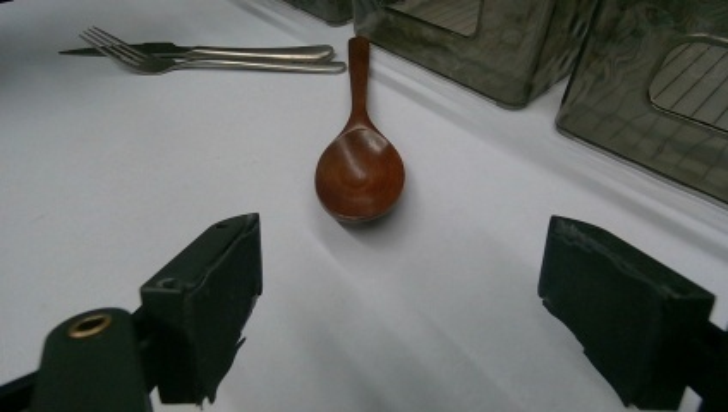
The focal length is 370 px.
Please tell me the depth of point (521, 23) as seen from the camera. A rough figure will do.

18 centimetres.

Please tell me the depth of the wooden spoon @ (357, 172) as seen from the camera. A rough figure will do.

17 centimetres.

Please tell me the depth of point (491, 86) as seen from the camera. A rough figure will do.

22 centimetres.

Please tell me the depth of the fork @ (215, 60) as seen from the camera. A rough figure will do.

27 centimetres.

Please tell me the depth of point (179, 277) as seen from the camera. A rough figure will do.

6 centimetres.

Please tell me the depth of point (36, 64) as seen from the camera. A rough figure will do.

30 centimetres.

